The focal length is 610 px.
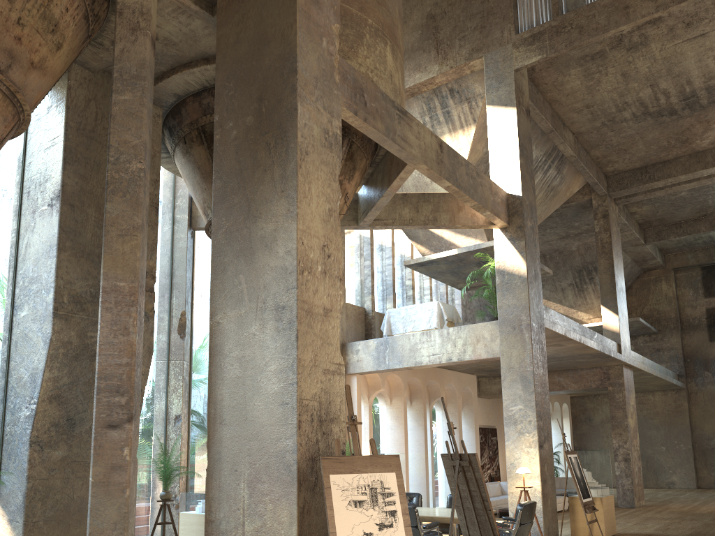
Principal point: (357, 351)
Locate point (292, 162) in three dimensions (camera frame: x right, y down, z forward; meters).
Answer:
(-0.55, -1.61, 5.25)

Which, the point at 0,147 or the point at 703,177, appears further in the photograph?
the point at 703,177

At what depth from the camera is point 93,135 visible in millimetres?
7627

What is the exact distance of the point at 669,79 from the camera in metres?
13.2

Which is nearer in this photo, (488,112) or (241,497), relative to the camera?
(241,497)

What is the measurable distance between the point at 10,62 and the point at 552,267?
20715 millimetres

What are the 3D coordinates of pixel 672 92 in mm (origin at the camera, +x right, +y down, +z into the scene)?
(6994, -5750, 13644)

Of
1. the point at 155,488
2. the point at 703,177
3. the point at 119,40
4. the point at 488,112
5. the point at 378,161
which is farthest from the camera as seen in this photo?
the point at 155,488

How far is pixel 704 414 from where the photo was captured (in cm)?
2386

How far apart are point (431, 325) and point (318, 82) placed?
8.28 metres

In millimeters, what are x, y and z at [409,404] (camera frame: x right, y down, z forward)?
(1378, 1418, 16255)

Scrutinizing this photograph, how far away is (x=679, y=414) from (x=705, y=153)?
1149 centimetres

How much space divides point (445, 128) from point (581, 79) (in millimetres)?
3021

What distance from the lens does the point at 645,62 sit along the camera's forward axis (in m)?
12.6

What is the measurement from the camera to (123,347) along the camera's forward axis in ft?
17.5

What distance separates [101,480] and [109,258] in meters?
1.93

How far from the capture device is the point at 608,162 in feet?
55.6

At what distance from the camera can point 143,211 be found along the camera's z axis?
565cm

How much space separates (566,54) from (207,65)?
798 centimetres

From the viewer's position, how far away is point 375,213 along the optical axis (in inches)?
423

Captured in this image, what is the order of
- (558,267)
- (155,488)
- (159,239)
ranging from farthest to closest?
(159,239), (155,488), (558,267)

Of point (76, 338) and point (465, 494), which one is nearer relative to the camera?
point (465, 494)

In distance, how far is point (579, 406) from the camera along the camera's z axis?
26.4 meters
